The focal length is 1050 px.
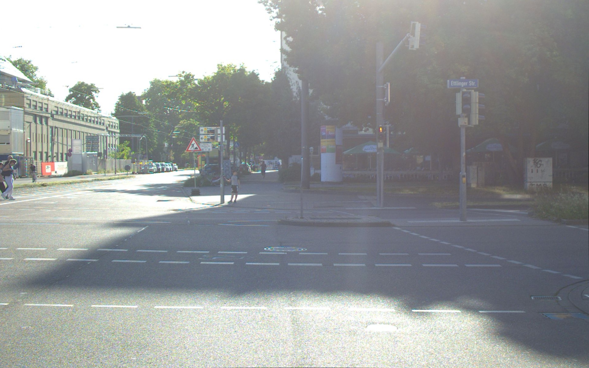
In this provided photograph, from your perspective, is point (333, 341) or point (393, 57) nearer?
point (333, 341)

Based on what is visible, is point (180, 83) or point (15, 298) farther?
point (180, 83)

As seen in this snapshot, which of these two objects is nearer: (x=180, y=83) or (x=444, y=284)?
(x=444, y=284)

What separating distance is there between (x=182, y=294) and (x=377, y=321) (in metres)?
2.85

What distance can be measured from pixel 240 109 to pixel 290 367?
6900cm

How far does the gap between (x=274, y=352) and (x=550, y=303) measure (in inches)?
187

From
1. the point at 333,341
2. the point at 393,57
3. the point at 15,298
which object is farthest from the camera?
the point at 393,57

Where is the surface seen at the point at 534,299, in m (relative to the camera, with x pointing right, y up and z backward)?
(2.93, -1.43, -12.71)

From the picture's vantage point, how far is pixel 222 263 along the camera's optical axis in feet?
53.8

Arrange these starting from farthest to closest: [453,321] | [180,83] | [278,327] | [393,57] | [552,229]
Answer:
[180,83]
[393,57]
[552,229]
[453,321]
[278,327]

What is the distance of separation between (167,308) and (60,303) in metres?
1.21

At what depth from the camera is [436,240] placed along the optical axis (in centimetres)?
2076

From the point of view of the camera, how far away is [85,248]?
61.0 feet

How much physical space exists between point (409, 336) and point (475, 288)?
410 centimetres

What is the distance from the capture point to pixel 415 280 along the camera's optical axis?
47.5 feet

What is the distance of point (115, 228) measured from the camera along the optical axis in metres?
23.7

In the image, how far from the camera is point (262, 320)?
10582mm

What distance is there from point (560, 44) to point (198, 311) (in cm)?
3284

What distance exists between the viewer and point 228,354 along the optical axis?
8.78 meters

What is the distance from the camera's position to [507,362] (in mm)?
8681

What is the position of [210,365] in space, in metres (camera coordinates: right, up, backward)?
(-0.64, -1.44, -8.25)

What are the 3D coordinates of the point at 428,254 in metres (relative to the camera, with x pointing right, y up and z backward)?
(2.38, -1.28, -18.33)

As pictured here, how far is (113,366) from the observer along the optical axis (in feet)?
26.8
